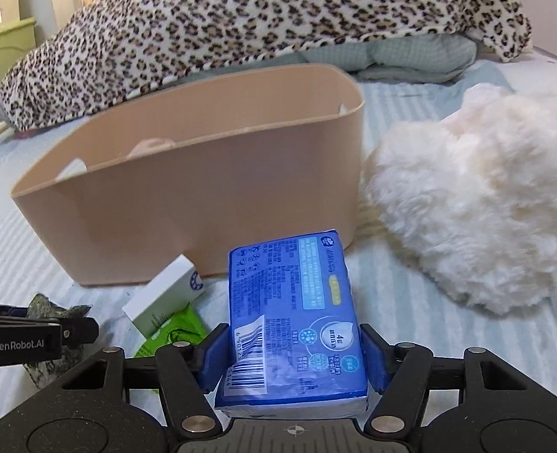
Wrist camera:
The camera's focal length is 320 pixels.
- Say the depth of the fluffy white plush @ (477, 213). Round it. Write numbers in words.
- seventeen centimetres
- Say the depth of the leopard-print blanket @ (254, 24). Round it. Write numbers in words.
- fifty-six centimetres
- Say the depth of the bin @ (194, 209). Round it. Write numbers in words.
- twenty centimetres
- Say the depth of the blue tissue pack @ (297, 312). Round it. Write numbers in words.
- thirteen centimetres
